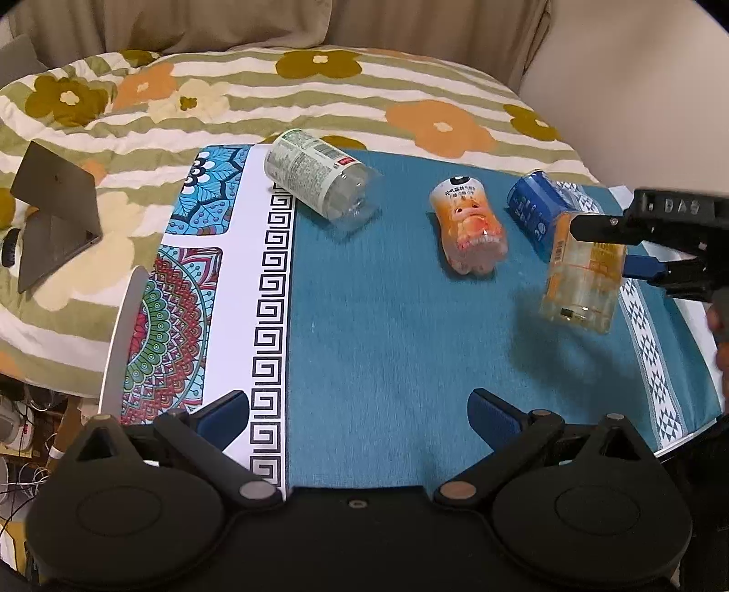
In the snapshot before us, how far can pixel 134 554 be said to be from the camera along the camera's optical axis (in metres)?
0.04

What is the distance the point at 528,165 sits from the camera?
0.73 meters

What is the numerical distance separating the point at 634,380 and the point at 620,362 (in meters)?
0.03

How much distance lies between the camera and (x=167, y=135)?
2.053 feet

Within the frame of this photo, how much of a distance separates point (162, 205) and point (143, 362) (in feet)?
1.44

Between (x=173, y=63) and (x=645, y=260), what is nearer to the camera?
(x=645, y=260)

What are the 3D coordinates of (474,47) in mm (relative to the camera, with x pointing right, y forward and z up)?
(506, 1063, 1164)

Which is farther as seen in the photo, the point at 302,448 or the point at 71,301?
the point at 71,301

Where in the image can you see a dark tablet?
[55,214]

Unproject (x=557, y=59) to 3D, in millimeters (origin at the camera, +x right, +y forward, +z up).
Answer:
(780, 864, 1003)

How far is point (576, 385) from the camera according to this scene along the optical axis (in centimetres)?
27.5

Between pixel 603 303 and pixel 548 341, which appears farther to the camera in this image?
pixel 548 341

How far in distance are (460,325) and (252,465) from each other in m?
0.20

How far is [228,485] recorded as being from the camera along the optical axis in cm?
6.1

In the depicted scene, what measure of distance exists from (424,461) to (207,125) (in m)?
0.82

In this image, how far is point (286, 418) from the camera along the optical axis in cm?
23.2

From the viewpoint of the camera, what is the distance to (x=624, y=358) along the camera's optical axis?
29.9 cm

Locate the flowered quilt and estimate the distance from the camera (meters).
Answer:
(319, 91), 0.764 meters

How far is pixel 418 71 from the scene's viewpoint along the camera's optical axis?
88.8 cm

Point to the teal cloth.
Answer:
(387, 328)
